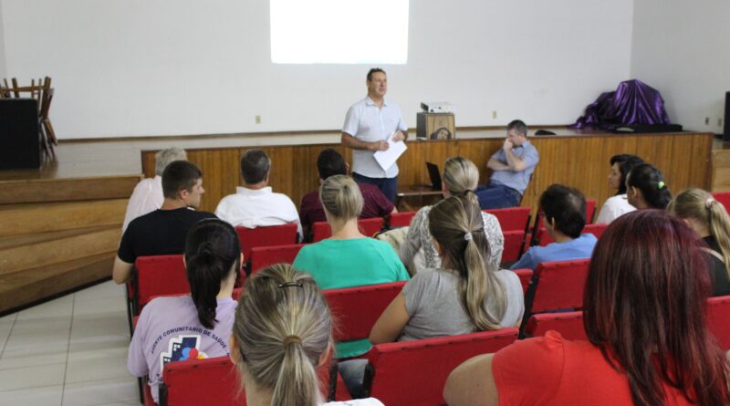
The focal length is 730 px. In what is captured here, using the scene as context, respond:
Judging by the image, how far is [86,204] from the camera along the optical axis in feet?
18.5

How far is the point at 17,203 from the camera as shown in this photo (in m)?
5.58

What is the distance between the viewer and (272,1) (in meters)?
9.23

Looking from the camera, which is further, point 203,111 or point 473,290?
point 203,111

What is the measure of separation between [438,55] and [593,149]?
3567mm

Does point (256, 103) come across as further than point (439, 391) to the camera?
Yes

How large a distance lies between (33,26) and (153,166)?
3.58 m

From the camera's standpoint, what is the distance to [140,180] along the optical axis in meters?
5.94

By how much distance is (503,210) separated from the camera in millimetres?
4684

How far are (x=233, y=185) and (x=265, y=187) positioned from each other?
89.3 inches

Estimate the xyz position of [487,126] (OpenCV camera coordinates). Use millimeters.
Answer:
(1772, -1107, 10523)

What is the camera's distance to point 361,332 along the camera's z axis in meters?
2.76

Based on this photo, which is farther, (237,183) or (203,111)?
(203,111)

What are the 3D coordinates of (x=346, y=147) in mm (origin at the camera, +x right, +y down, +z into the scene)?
(-162, -481, 6293)

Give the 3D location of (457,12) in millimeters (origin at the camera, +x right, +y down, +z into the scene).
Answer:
(1276, -2627, 10039)

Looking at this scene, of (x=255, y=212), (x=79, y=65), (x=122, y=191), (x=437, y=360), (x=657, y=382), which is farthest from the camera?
(x=79, y=65)

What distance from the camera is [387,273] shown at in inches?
114

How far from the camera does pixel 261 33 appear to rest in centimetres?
926

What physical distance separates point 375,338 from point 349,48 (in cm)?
770

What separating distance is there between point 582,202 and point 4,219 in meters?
4.07

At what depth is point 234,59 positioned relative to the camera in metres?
9.21

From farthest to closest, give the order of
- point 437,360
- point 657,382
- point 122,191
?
1. point 122,191
2. point 437,360
3. point 657,382

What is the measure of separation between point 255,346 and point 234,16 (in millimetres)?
8341
